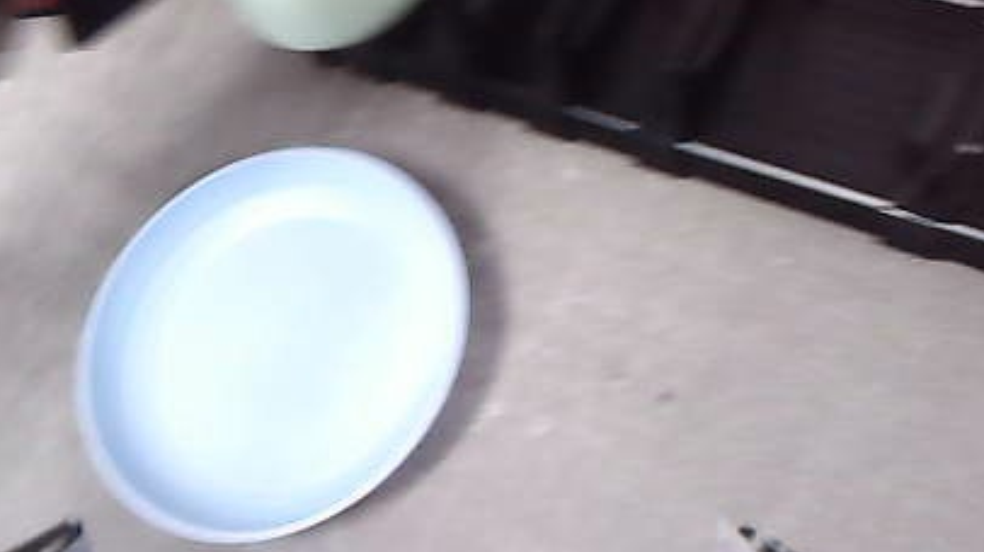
how wide would u say the plate @ (x=275, y=342) is
Report lengths in centimeters. Spell it out. -> Twenty centimetres.
Please tell me the depth of the black rack as seen from the camera. Report lengths in centimeters. Spell it out. -> Forty-five centimetres.
distance camera the plate @ (x=275, y=342)
Report lengths in centimeters. Spell it out. -> Fifty-three centimetres.
